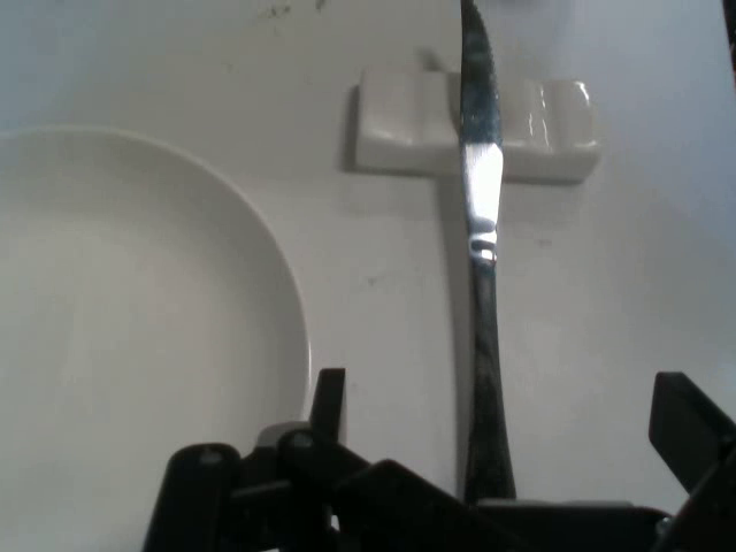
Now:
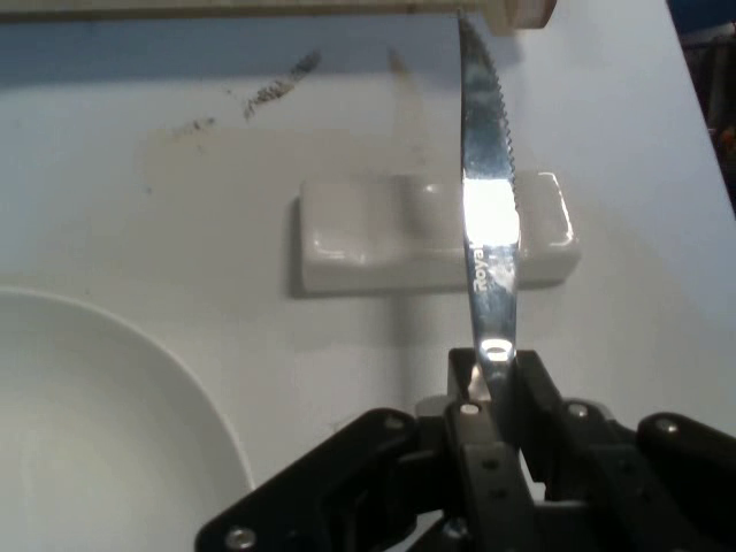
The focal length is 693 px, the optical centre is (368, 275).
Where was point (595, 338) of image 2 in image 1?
[602, 231]
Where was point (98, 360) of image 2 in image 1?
[186, 200]
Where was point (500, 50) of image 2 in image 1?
out of view
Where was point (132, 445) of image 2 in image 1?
[210, 272]
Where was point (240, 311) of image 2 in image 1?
[301, 177]
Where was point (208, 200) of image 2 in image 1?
[280, 80]
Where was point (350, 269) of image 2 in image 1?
[398, 149]
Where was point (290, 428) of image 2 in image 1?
[336, 276]
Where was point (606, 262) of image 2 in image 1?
[623, 168]
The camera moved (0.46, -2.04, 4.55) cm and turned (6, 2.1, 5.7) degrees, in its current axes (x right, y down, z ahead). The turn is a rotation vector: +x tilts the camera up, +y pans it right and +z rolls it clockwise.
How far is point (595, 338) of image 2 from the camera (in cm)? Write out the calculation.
Match in image 1: (602, 231)
Lens distortion: small
Corrected for the turn = (602, 231) rotated by (-6, -2.1, -5.7) degrees = (572, 282)
Parallax in y = 282 - 338 = -56 px
Pixels from centre = 282 - 275 = 7 px
Depth = (focal length * move down - pixels from centre * move ahead) / parallax = (693 * (-2.04) - 7 * 4.55) / (-56) = (-1413.72 - 31.85) / (-56) = -1445.57 / (-56) = 25.8 cm
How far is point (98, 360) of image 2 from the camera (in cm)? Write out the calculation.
Match in image 1: (186, 200)
Lens distortion: small
Corrected for the turn = (186, 200) rotated by (-6, -2.1, -5.7) degrees = (156, 292)
Parallax in y = 292 - 360 = -68 px
Pixels from centre = 292 - 275 = 17 px
Depth = (focal length * move down - pixels from centre * move ahead) / parallax = (693 * (-2.04) - 17 * 4.55) / (-68) = (-1413.72 - 77.35) / (-68) = -1491.07 / (-68) = 21.9 cm
